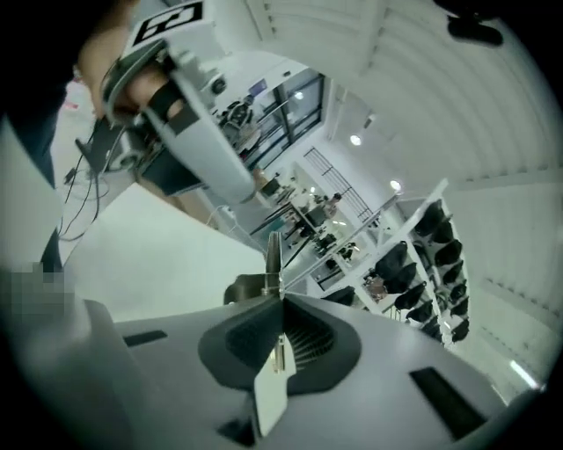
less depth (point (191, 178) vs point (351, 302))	Point (191, 178).
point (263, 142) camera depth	4.421 metres.
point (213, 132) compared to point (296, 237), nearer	Point (213, 132).
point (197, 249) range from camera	0.382 metres.
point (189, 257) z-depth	0.336 metres.
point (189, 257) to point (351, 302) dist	0.854 metres.
